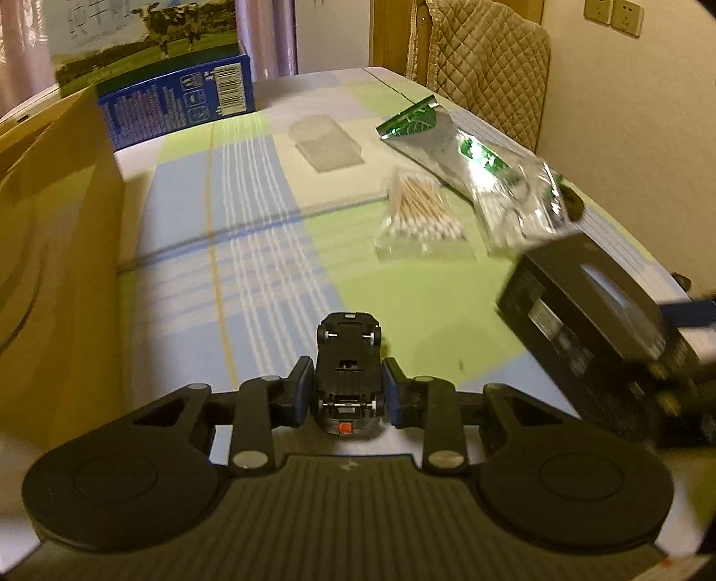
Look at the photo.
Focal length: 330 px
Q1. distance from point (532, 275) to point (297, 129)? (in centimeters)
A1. 31.8 cm

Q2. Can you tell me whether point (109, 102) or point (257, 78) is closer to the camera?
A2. point (109, 102)

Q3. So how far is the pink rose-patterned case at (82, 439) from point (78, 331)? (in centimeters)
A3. I can't see the pink rose-patterned case here.

